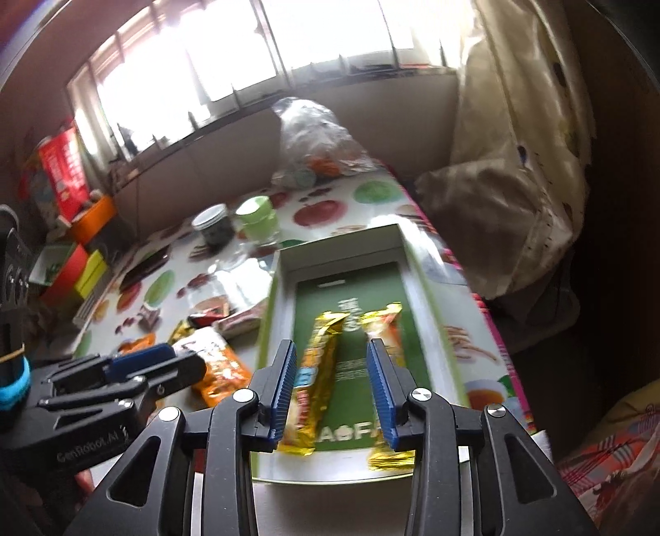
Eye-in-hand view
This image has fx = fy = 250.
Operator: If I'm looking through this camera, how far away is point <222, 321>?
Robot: 26.2 centimeters
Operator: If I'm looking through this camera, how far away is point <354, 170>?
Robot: 45.3 centimeters
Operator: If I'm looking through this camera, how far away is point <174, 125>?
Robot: 52.3 centimeters
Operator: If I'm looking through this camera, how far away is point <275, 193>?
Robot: 55.8 centimeters
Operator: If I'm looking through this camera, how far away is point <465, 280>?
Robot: 23.9 centimeters
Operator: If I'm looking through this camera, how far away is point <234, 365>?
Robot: 22.1 centimeters
